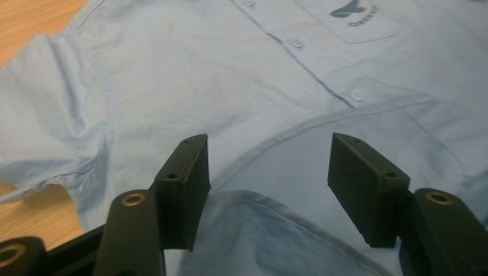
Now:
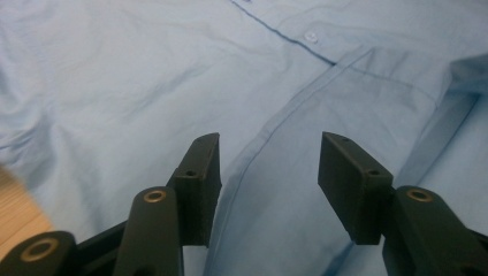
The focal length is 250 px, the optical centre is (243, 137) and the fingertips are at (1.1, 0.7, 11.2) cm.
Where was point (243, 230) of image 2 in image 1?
out of view
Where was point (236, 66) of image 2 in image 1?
[280, 116]
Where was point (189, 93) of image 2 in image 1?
[232, 139]
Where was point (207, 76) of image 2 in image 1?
[251, 123]
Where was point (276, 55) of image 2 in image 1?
[320, 110]
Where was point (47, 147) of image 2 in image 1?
[102, 176]
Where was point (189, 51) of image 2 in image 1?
[238, 95]
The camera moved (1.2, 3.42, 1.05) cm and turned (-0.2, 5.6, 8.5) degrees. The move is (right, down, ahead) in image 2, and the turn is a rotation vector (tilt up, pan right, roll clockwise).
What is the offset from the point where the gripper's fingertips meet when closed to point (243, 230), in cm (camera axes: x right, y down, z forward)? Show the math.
Match in image 1: out of view, so can't triangulate
Depth ~ 13.3 cm
Right of the camera = (x - centre x) * depth / focal length = (243 - 243) * 13.3 / 250 = 0.0 cm
Down from the camera = (y - centre y) * depth / focal length = (230 - 137) * 13.3 / 250 = 4.9 cm
Offset = (right, down, depth) - fingertips = (0.0, 4.9, 13.3) - (1.1, 0.7, 11.2) = (-1.1, 4.2, 2.1) cm
Between the fingers? no
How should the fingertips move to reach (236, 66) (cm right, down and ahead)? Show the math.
Match in image 1: (280, 116)
Lens distortion: small
Corrected for the turn = (280, 116) rotated by (0.2, -5.6, -8.5) degrees = (252, 112)
Shift in y = 112 - 66 = 46 px
Pixels from centre = 112 - 137 = -25 px
Depth = (focal length * move down - pixels from centre * move ahead) / shift = (250 * 3.42 - (-25) * 1.05) / 46 = (855 - (-26.25)) / 46 = 881.25 / 46 = 19.2 cm
Right of the camera = (x - centre x) * depth / focal length = (236 - 243) * 19.2 / 250 = -0.5 cm
Down from the camera = (y - centre y) * depth / focal length = (66 - 137) * 19.2 / 250 = -5.5 cm
Offset = (right, down, depth) - fingertips = (-0.5, -5.5, 19.2) - (1.1, 0.7, 11.2) = (-1.6, -6.2, 8.0) cm
Between the fingers? no
